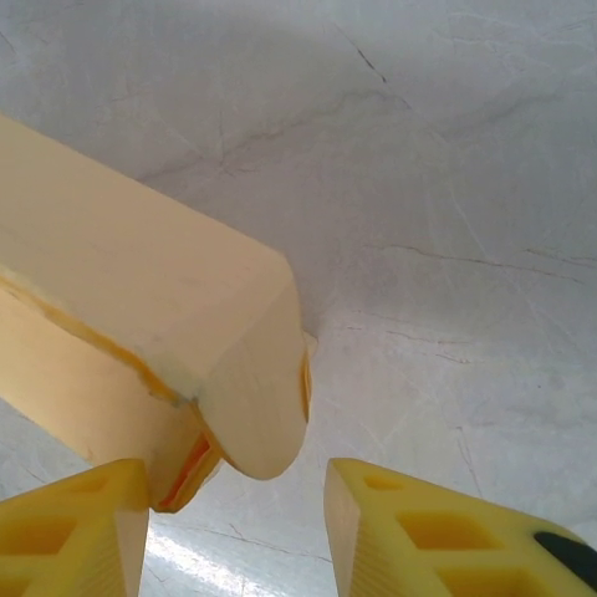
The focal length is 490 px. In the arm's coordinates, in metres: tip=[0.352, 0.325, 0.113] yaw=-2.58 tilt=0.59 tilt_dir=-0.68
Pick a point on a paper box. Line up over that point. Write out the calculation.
Paper box: pixel (86, 286)
Where the gripper would land: (235, 484)
Gap right in the image: about -0.019 m
Gap up in the image: about 0.036 m
Image right, in the arm's axes = (cos(yaw), sin(yaw)) = (cos(-2.58), sin(-2.58)) = (-0.846, -0.533)
Image up, in the arm's axes = (-sin(yaw), cos(yaw)) = (0.533, -0.846)
Move = gap right * image right + gap up * image up = -0.019 * (-0.846, -0.533) + 0.036 * (0.533, -0.846) = (0.035, -0.020) m
Goal = tip + move = (0.352, 0.325) + (0.035, -0.020) = (0.387, 0.305) m
Distance to move = sqrt(0.035^2 + (-0.020)^2) = 0.040 m
Lined up already (within 0.02 m)? 0.040 >= 0.02, so no
